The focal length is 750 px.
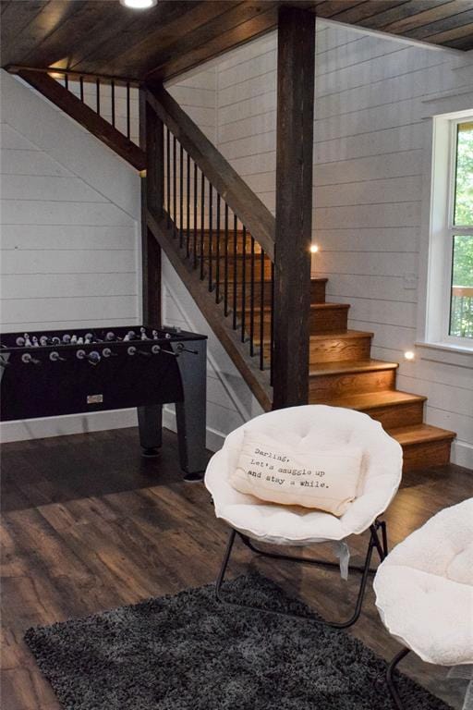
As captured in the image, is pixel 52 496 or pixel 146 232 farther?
pixel 146 232

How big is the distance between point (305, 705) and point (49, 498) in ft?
7.56

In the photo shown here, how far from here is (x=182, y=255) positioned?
205 inches

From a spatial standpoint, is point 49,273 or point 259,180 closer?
point 49,273

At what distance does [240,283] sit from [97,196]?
130 centimetres

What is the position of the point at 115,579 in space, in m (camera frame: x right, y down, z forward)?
(-0.51, 0.95, 3.17)

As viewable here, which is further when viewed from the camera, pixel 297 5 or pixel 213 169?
pixel 213 169

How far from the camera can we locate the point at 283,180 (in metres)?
4.00

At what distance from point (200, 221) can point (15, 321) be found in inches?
93.4

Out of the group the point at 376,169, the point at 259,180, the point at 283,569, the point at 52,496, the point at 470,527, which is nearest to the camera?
the point at 470,527

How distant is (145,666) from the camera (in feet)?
8.16

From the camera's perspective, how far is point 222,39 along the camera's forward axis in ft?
14.1

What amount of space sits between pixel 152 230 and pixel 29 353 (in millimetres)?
1992

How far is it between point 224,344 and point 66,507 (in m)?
1.38

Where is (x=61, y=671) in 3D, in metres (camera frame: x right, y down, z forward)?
(-0.57, 1.03, 2.44)

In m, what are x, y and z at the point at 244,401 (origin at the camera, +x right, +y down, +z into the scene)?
(0.05, 0.30, 4.77)

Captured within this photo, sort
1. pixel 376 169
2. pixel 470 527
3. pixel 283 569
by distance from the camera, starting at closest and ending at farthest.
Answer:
pixel 470 527
pixel 283 569
pixel 376 169

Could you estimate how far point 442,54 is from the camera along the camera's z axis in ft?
15.5

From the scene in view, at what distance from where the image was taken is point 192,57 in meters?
4.75

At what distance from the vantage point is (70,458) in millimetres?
5008

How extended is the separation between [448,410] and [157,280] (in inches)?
91.9

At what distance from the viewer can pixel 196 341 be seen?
443 cm

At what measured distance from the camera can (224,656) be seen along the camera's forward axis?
254cm
